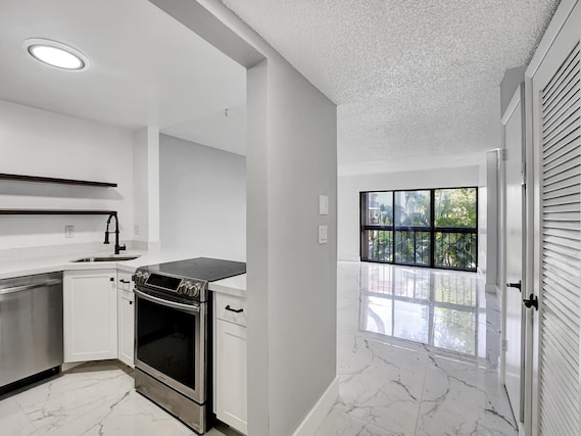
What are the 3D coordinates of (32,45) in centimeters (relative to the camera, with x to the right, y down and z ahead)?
(-153, -102, 160)

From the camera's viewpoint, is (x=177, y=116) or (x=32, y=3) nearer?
(x=32, y=3)

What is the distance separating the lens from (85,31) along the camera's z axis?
1.49 m

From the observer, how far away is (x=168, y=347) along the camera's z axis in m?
1.89

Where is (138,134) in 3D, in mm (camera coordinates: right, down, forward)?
(-1785, -978, 3213)

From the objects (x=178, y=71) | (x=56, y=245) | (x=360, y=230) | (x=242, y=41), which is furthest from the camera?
(x=360, y=230)

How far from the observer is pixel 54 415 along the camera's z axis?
1832mm

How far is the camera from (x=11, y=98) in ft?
7.58

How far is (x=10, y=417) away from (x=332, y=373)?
7.25 feet

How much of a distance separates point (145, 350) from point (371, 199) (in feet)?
22.0

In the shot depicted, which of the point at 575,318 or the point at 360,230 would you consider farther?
the point at 360,230

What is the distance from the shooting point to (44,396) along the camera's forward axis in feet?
6.61

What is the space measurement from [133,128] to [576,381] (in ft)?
12.7

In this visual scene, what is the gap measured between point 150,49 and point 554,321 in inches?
98.3

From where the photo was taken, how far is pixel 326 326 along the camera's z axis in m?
2.04

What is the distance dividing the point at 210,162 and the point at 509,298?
12.5ft

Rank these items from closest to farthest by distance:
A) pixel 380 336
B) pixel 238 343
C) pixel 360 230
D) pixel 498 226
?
pixel 238 343 < pixel 380 336 < pixel 498 226 < pixel 360 230

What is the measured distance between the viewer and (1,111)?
2.33m

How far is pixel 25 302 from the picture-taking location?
2030 millimetres

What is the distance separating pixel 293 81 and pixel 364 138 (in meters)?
2.16

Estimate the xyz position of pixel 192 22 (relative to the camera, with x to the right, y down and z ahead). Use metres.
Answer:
(-0.40, -0.80, 1.14)

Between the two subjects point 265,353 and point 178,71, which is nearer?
point 265,353

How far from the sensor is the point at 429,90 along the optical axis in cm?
210
